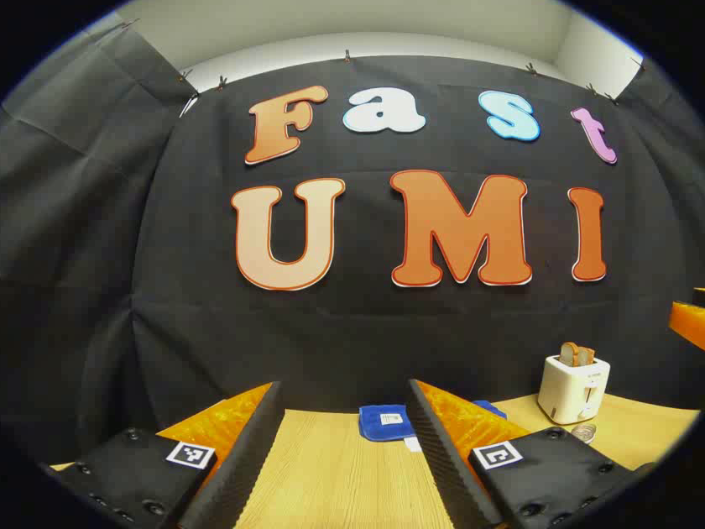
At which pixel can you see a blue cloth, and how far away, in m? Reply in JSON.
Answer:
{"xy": [383, 422], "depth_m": 0.520}

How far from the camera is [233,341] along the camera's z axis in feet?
2.092

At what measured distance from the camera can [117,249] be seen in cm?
53.0

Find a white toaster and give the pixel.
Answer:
(573, 389)

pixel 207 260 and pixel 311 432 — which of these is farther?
pixel 207 260

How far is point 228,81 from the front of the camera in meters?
0.806

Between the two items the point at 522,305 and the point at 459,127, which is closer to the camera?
the point at 522,305

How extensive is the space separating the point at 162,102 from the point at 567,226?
4.640 ft

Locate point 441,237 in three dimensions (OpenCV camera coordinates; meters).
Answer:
(0.205, -0.072, 0.595)

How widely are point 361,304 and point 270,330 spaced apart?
0.244 meters

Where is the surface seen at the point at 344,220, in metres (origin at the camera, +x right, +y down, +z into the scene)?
(-0.019, -0.122, 0.646)

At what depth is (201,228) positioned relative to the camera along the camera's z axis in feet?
2.179

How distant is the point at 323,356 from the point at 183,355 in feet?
1.347

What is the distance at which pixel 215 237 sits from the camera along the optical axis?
662 millimetres

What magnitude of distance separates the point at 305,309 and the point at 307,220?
0.251m

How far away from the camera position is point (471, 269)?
22.43 inches

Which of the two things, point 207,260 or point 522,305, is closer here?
point 522,305

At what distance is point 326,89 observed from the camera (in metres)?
0.709

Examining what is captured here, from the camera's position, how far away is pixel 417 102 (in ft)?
2.223

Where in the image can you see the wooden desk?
(326, 485)
